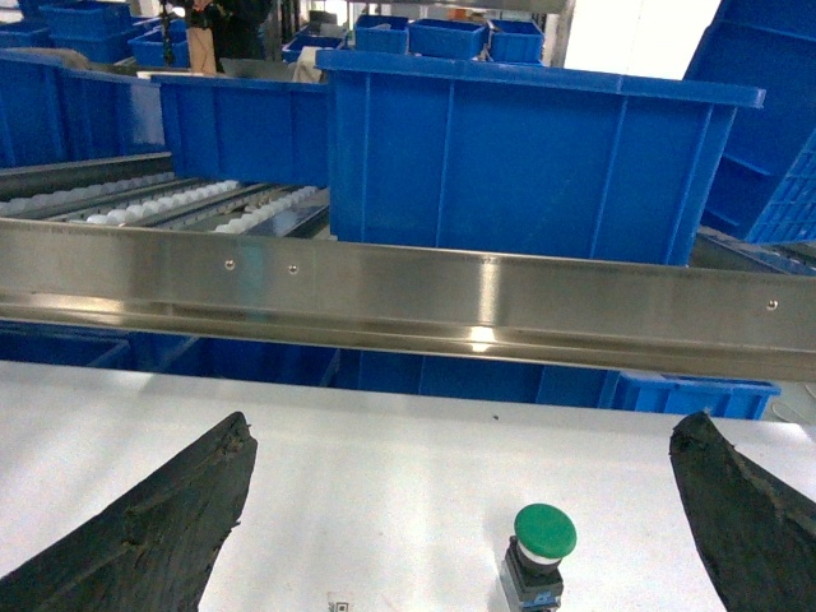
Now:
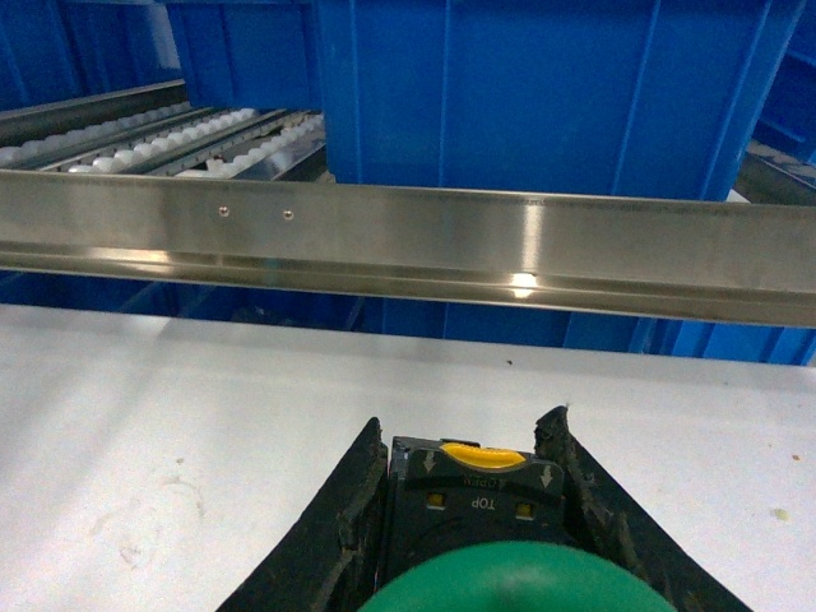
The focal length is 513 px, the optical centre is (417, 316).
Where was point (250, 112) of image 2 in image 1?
[234, 184]
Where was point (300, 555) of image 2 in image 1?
on the gripper
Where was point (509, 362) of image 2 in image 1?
[495, 417]
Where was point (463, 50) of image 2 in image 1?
[463, 131]
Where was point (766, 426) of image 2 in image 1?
hidden
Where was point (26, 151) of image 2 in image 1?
[13, 206]
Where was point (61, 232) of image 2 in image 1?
[58, 281]
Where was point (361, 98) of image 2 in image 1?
[369, 168]
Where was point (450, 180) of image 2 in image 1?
[446, 243]
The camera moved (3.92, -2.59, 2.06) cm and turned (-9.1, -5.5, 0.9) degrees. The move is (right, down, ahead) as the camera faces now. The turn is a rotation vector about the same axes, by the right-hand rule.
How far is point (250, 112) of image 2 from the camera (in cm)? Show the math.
Same point in image 1: (234, 184)
Lens distortion: small
Corrected for the turn = (234, 184) rotated by (9.1, 5.5, -0.9) degrees = (277, 101)
Shift in x = 277 - 250 = 27 px
Pixels from centre = 277 - 417 = -140 px
Depth = (focal length * move right - pixels from centre * move ahead) / shift = (513 * 3.92 - (-140) * 2.06) / 27 = (2010.96 - (-288.4)) / 27 = 2299.36 / 27 = 85.2 cm
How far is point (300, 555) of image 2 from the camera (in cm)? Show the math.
Same point in image 1: it moves with the camera, so can't triangulate
Estimated depth: about 6.5 cm
